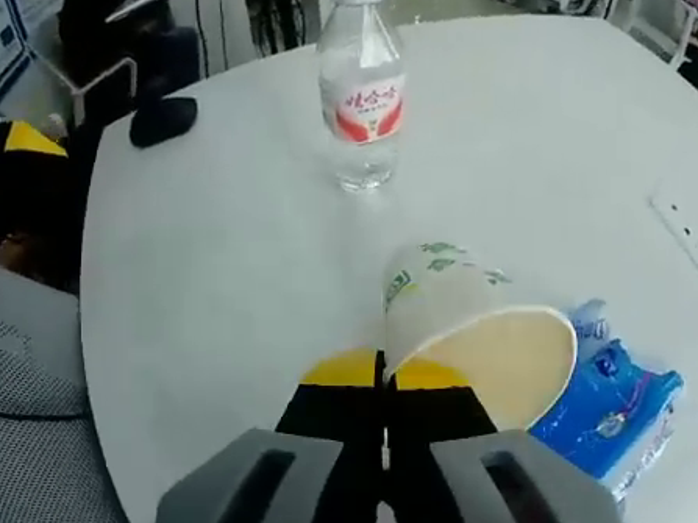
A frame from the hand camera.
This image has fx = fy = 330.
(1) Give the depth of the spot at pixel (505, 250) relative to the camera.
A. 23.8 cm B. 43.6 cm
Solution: A. 23.8 cm
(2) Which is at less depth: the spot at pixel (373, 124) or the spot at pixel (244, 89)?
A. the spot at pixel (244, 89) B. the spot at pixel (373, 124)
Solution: B. the spot at pixel (373, 124)
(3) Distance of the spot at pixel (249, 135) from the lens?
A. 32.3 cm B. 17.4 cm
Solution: A. 32.3 cm
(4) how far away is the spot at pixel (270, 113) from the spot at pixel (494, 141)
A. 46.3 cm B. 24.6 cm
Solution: B. 24.6 cm
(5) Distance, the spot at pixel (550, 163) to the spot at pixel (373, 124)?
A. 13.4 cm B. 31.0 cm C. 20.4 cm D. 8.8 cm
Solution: C. 20.4 cm
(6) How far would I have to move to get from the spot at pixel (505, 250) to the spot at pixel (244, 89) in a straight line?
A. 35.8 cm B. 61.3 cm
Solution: A. 35.8 cm
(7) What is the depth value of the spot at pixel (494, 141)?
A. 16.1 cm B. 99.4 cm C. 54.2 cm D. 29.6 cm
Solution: D. 29.6 cm
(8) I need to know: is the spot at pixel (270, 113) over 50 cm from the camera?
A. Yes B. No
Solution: B. No
